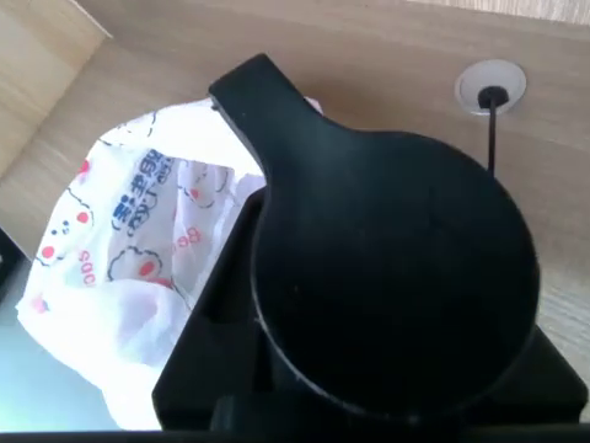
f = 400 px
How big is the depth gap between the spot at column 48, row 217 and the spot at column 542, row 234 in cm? 24.0
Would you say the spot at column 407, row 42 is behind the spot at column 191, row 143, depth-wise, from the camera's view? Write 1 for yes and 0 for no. 1
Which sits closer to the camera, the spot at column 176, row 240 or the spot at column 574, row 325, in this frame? spot at column 574, row 325
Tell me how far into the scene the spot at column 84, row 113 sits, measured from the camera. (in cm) 59.2
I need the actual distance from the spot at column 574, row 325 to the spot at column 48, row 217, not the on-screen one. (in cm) 58.5
